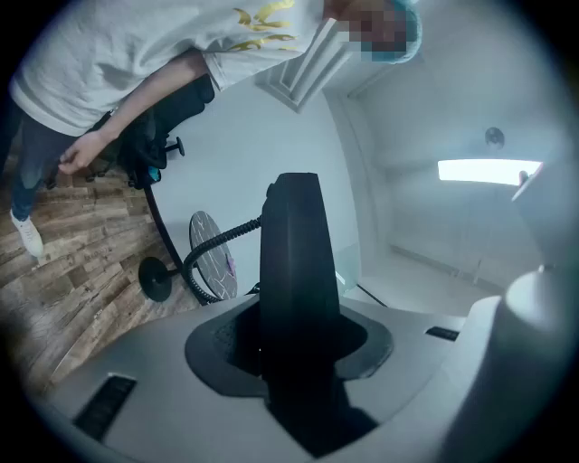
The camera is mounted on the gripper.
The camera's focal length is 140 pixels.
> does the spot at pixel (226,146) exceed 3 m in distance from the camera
no
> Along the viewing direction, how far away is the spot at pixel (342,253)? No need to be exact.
approx. 1.9 m
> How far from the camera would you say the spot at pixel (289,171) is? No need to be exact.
approx. 1.5 m
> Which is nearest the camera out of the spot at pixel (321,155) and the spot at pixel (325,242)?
the spot at pixel (325,242)
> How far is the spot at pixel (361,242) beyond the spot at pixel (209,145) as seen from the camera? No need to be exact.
approx. 1.0 m
